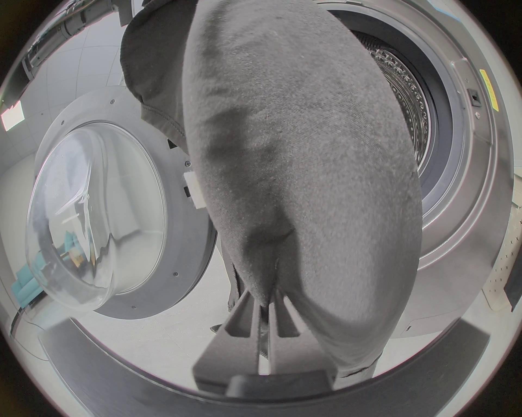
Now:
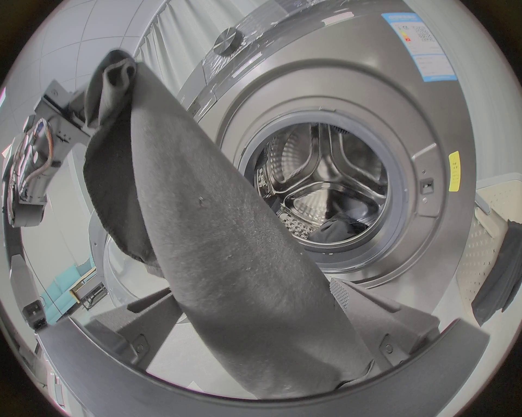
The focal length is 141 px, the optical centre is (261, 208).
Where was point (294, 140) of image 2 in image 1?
hidden
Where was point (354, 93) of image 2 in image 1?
out of view
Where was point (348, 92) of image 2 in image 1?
out of view
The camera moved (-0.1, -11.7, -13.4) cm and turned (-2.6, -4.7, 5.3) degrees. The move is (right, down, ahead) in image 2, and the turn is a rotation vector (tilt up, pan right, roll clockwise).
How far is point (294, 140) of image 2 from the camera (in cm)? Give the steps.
Same point in image 1: hidden, so can't triangulate
Estimated depth ~ 48.5 cm
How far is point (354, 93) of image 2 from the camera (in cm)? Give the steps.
Same point in image 1: out of view, so can't triangulate
Estimated depth ~ 13.1 cm
